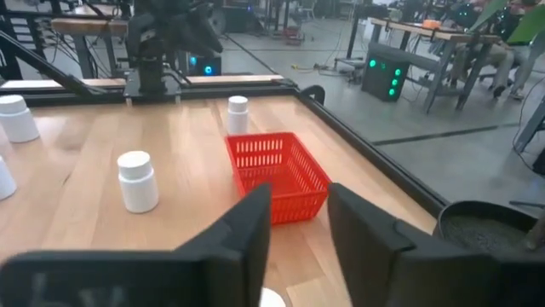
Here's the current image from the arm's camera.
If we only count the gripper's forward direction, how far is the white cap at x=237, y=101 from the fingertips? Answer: 0.428 m.
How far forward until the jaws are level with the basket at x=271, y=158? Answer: 0.323 m.
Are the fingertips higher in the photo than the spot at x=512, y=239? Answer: Yes.
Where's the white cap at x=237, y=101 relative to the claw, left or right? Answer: Left.
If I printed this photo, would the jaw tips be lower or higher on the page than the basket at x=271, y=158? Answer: Lower.
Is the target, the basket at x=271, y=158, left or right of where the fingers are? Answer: Left.
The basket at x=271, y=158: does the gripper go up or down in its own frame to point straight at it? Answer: Down.
